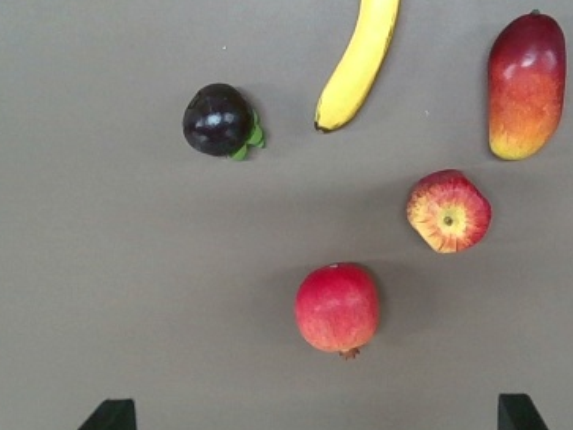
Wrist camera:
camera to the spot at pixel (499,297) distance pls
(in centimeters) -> 56.7 centimeters
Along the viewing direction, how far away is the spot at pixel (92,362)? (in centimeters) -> 66.1 centimeters
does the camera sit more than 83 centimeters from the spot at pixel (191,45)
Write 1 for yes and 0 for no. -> 0
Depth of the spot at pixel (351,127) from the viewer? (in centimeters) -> 54.9 centimeters
